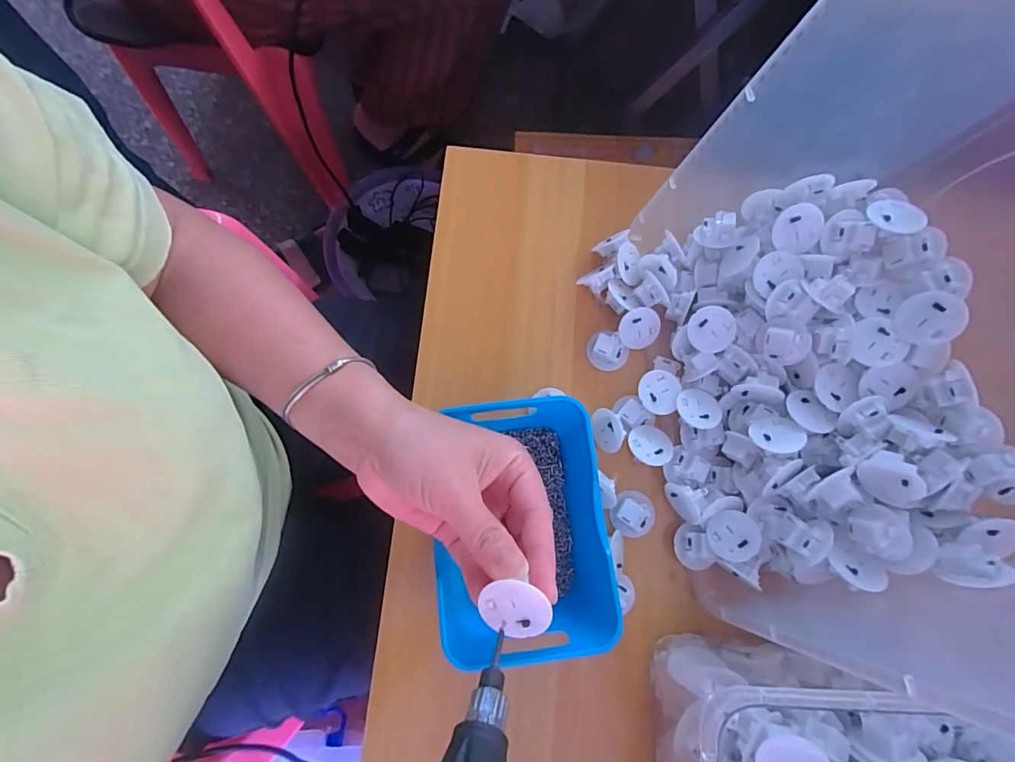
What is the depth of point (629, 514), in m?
0.335
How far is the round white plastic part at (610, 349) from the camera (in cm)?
36.7
